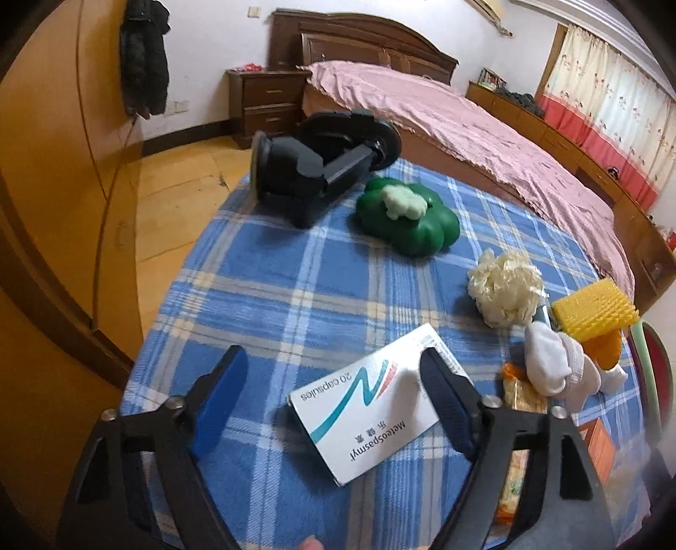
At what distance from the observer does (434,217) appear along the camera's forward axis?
20.2 cm

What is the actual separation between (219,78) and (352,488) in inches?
77.00

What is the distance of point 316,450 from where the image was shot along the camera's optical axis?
9.4 centimetres

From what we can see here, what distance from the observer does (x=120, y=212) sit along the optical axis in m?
0.614

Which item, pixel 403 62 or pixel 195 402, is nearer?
pixel 195 402

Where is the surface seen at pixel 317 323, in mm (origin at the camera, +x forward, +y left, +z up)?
(153, 11, -26)

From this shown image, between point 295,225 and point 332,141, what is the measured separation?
10.9 centimetres

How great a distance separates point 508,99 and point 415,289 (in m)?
3.454

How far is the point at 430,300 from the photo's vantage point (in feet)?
0.585

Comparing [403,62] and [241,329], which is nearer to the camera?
[241,329]

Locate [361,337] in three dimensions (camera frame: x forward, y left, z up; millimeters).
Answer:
(151, -15, -34)

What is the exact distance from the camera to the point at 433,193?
9.11 inches

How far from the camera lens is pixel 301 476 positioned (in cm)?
9.8

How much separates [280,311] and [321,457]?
8.8 cm

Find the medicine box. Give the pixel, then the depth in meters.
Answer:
[372,402], 0.110 meters

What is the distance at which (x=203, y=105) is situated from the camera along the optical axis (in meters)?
1.290

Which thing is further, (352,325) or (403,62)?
(403,62)

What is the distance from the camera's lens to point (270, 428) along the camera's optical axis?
110 mm
